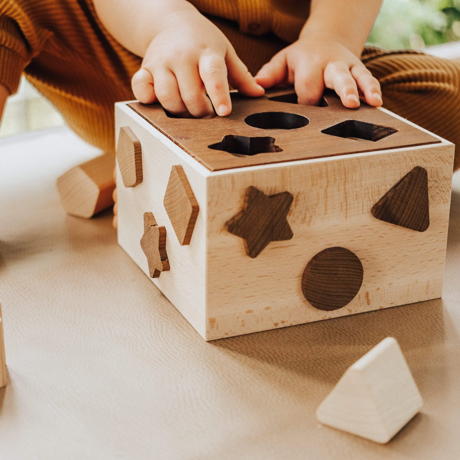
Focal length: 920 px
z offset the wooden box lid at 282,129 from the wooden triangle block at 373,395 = 4.7 in
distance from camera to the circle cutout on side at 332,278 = 21.8 in
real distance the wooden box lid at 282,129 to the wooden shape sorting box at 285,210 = 2.9 in
